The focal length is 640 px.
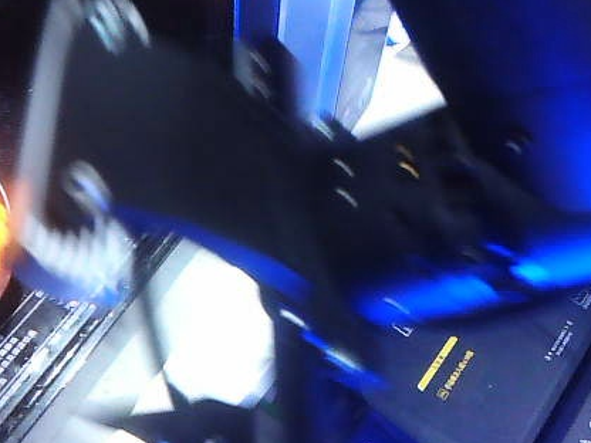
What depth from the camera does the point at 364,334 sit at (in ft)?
0.59

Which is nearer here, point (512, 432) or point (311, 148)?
point (311, 148)

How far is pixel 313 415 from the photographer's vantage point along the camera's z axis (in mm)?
177

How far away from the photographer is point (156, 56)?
148mm

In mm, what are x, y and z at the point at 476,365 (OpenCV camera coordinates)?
(170, 135, 632)

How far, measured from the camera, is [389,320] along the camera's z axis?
0.576 feet

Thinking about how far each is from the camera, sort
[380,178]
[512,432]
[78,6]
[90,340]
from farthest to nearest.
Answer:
[512,432], [90,340], [380,178], [78,6]

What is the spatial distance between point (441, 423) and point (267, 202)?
1.620 feet

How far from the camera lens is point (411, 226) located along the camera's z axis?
0.17 meters

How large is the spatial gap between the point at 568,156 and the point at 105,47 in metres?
0.10

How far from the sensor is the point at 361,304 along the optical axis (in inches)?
6.82

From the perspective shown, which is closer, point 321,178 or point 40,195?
point 40,195

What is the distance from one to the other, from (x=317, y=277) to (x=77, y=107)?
2.98 inches

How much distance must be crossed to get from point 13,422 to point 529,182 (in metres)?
0.25

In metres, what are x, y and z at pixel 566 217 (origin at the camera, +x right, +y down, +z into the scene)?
(0.059, -0.001, 0.146)

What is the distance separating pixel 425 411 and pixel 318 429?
458 mm

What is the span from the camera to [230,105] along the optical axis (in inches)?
6.43

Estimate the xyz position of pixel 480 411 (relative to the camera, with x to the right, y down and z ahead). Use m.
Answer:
(0.166, 0.171, 0.608)

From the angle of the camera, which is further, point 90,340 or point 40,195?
point 90,340

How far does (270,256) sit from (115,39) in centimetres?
6.2

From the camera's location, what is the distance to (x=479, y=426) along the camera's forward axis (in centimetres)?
60.1

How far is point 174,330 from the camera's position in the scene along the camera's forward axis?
0.33m

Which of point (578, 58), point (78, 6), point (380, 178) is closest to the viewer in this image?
point (578, 58)
